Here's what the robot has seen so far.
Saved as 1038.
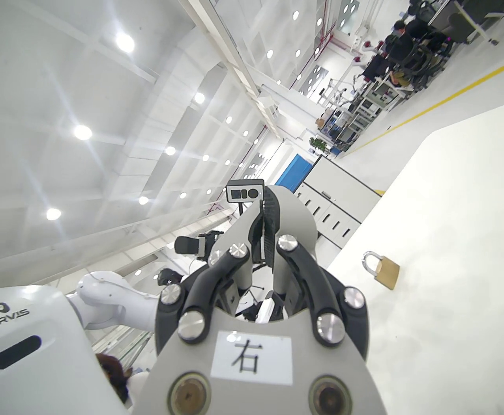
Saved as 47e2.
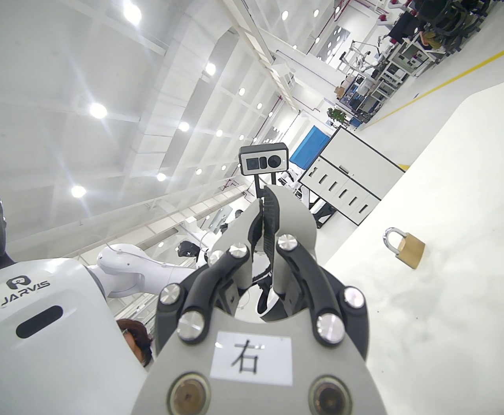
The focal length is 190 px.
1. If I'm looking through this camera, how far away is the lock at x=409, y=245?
0.28 meters
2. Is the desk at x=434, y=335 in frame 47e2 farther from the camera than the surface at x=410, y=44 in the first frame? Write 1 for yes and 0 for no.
0
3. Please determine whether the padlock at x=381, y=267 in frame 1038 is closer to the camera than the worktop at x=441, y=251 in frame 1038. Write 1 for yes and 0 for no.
0
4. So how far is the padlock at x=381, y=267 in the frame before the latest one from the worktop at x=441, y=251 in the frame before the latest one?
0.08 meters
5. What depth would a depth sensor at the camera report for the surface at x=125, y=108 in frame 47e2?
3.27 meters
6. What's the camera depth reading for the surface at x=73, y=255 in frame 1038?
4.15 meters
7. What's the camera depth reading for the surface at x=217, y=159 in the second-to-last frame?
6.47 meters
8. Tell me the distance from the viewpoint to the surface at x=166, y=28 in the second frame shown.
2.85 meters
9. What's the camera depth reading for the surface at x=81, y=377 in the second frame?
0.28 meters
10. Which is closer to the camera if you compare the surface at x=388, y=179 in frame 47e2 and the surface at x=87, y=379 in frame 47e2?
the surface at x=87, y=379 in frame 47e2
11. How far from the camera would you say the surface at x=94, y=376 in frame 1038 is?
0.32 meters
